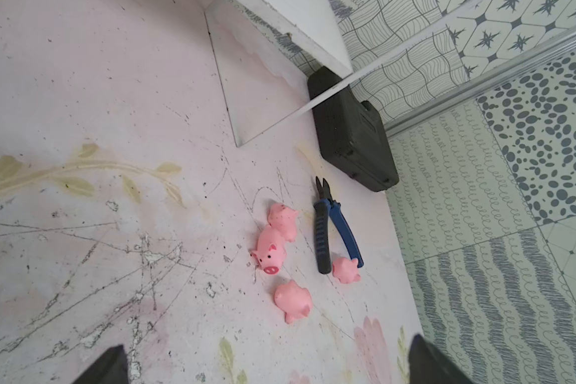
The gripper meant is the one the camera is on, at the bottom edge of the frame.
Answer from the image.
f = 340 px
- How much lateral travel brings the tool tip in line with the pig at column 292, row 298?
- Right by 23 millimetres
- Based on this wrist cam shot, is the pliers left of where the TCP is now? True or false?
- False
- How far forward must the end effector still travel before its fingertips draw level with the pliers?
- 372 millimetres
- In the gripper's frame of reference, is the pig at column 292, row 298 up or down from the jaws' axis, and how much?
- Down by 183 millimetres
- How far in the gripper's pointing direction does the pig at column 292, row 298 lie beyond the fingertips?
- 201 millimetres
